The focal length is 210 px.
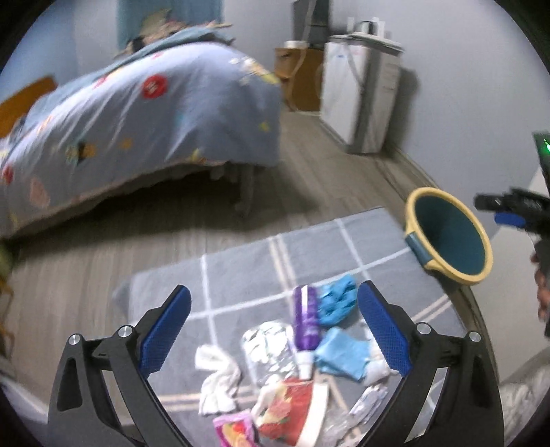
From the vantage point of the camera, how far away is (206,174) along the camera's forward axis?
86.7 centimetres

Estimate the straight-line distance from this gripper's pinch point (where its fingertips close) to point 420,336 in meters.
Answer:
0.092

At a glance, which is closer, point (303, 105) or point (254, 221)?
point (254, 221)

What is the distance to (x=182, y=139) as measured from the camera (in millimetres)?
486

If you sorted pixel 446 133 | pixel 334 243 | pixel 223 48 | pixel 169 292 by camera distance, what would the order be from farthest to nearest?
1. pixel 446 133
2. pixel 223 48
3. pixel 334 243
4. pixel 169 292

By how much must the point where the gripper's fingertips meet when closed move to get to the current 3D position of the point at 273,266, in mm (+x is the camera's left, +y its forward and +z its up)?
(2, 198, -28)

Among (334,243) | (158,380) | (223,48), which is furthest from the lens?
(223,48)

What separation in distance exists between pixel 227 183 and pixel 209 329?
0.656 meters

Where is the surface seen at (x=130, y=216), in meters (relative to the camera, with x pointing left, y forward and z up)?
(0.583, 0.704, 0.041)

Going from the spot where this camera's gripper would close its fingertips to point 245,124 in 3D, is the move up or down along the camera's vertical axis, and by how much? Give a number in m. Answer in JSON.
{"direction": "up", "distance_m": 0.305}

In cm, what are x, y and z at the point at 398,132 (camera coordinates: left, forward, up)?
(-65.8, 91.1, 50.3)

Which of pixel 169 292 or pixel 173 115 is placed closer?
pixel 169 292

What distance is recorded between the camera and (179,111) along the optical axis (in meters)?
0.456

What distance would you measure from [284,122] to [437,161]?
3.122 feet

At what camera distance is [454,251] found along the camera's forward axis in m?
0.425

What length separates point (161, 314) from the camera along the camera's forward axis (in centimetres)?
7.7

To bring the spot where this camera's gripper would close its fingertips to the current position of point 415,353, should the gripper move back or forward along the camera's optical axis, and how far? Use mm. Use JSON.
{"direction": "back", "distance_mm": 77}

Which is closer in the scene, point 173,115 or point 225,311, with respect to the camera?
point 225,311

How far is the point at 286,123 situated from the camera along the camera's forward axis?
123.7cm

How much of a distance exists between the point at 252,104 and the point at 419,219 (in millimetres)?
531

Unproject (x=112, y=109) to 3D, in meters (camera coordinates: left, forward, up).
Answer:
(0.463, 0.394, 0.333)

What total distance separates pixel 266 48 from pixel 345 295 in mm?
3174

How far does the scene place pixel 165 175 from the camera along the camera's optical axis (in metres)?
0.599

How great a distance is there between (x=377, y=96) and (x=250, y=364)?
108.3 cm

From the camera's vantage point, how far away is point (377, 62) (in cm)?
63.3

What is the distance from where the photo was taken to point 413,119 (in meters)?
0.779

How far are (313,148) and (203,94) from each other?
2.315 ft
